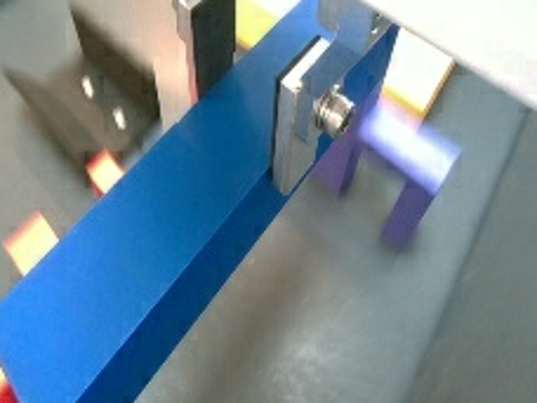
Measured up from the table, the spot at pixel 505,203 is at two centimetres.
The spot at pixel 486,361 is four centimetres above the table.
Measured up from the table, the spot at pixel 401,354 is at zero centimetres.
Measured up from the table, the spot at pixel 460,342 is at two centimetres.
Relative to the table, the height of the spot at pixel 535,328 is five centimetres.
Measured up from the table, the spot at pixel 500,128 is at zero centimetres.
